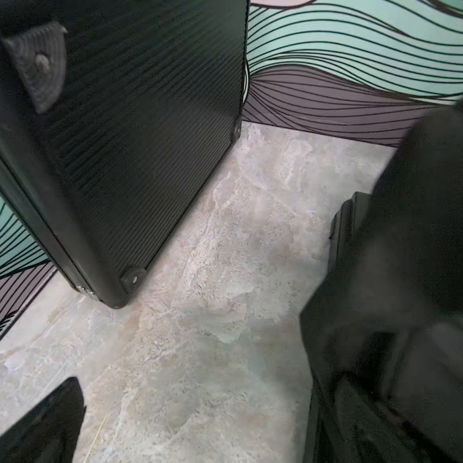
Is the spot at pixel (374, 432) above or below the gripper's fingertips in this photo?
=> Below.
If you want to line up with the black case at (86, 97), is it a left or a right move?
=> Left.
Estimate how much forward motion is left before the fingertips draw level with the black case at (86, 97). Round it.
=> About 8 centimetres.
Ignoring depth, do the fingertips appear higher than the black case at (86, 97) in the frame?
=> No.
